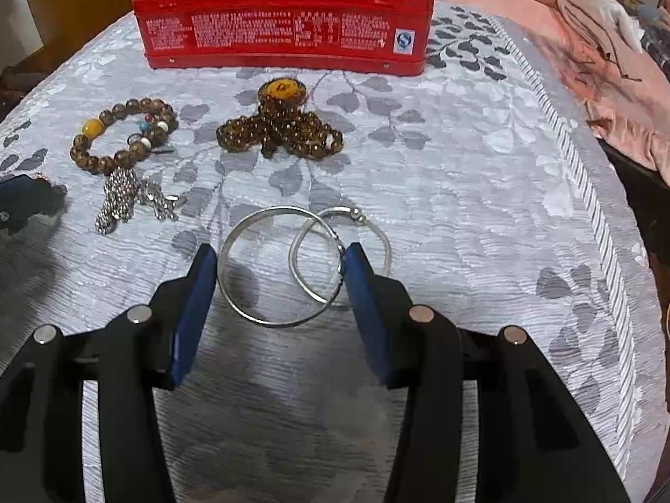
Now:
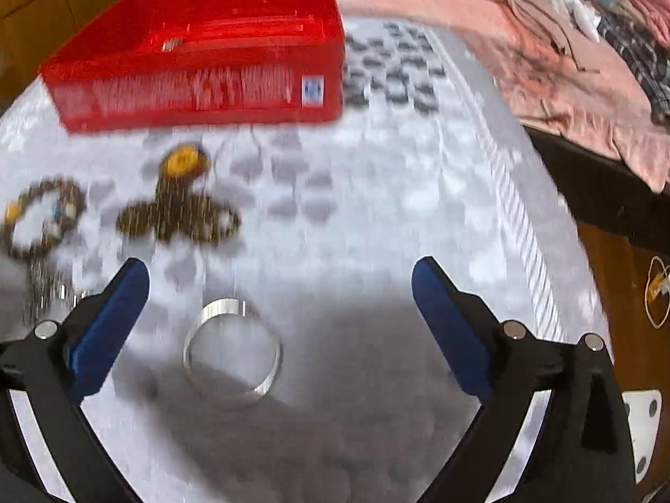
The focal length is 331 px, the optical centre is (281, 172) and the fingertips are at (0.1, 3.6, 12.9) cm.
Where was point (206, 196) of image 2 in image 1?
[313, 116]
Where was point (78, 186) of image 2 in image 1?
[169, 106]
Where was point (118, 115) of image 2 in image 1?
[211, 49]
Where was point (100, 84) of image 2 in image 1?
[198, 16]
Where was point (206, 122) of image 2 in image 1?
[299, 65]
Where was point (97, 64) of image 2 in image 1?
out of view
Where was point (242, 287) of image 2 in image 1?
[349, 194]
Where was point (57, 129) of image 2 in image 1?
[139, 65]
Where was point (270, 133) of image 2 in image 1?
[361, 77]
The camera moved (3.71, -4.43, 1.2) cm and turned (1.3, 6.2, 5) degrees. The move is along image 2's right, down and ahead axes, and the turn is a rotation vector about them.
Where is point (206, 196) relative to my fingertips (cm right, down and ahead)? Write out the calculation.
Same point in image 1: (313, 116)
Lens distortion: small
Corrected for the turn = (313, 116) rotated by (-1.3, -6.2, -5) degrees = (272, 123)
Shift in y = 123 - 196 = -73 px
Pixels from centre = 123 - 172 = -49 px
Depth = (focal length * move down - pixels from centre * move ahead) / shift = (331 * (-4.43) - (-49) * 1.2) / (-73) = (-1466.33 - (-58.8)) / (-73) = -1407.53 / (-73) = 19.3 cm
Right of the camera = (x - centre x) * depth / focal length = (206 - 281) * 19.3 / 331 = -4.4 cm
Down from the camera = (y - centre y) * depth / focal length = (196 - 172) * 19.3 / 331 = 1.4 cm
From the fingertips = (right, down, depth) - fingertips = (-4.4, 1.4, 19.3) - (0.1, 3.6, 12.9) = (-4.5, -2.2, 6.4) cm
Would closing now pinch that exact spot? no
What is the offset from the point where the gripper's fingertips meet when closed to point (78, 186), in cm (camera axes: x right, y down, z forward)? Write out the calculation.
Same point in image 1: (169, 106)
Lens distortion: too large to triangulate
Depth: about 20.2 cm
Right of the camera: about -14.3 cm
Down from the camera: about 1.0 cm
From the fingertips = (right, down, depth) - fingertips = (-14.3, 1.0, 20.2) - (0.1, 3.6, 12.9) = (-14.4, -2.6, 7.3) cm
Would closing now pinch that exact spot? no
